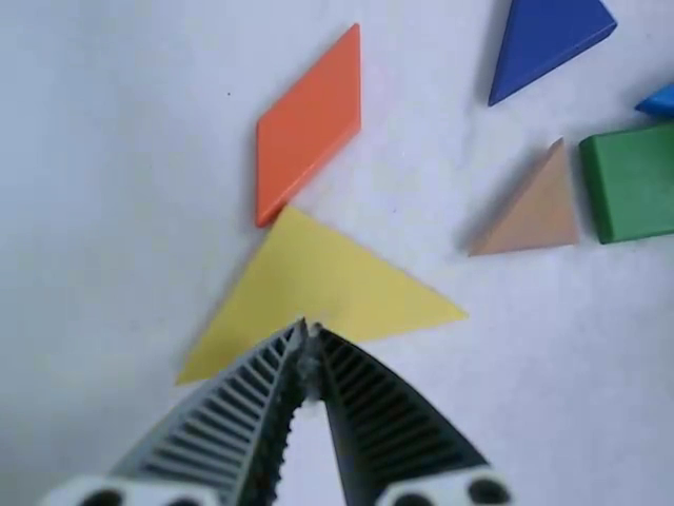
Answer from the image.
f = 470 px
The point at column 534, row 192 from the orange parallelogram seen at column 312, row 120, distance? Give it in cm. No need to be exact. 7 cm.
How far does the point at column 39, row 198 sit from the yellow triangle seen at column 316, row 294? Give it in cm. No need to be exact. 10 cm.
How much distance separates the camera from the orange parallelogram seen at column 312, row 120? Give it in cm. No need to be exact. 15 cm.
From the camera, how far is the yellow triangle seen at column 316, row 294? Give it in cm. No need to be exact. 15 cm.
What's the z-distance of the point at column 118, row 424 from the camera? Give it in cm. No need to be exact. 16 cm.
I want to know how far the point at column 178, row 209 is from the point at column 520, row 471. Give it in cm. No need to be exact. 14 cm.
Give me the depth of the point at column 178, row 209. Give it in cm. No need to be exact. 16 cm.
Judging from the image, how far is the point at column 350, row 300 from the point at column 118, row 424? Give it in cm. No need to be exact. 9 cm.
